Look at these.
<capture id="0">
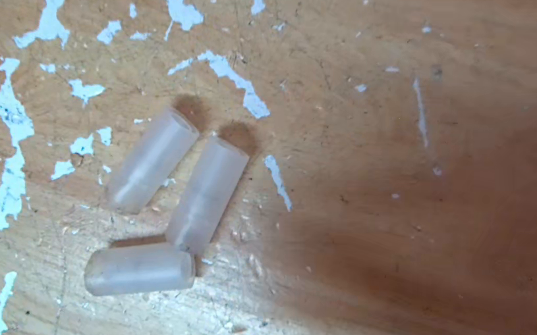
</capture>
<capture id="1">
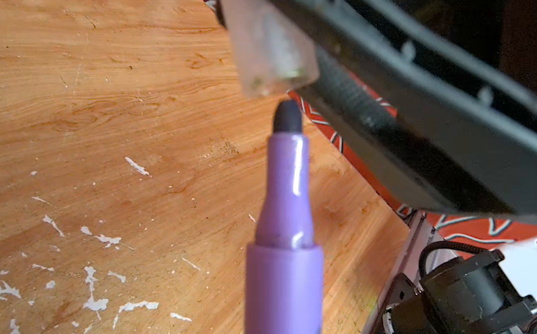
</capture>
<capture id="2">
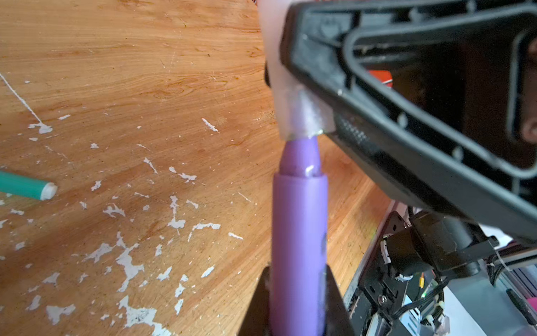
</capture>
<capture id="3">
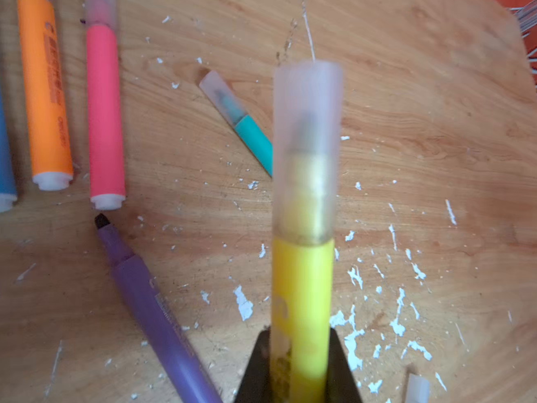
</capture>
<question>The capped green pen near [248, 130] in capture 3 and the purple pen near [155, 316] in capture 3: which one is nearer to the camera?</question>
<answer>the purple pen</answer>
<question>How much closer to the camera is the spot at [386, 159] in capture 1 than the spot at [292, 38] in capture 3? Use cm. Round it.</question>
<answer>16 cm</answer>
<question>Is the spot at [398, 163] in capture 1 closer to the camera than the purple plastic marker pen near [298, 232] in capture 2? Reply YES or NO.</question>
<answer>NO</answer>
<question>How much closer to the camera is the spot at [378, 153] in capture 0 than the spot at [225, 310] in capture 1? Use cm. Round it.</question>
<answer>16 cm</answer>
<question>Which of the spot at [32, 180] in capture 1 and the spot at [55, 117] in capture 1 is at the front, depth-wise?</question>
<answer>the spot at [32, 180] in capture 1</answer>
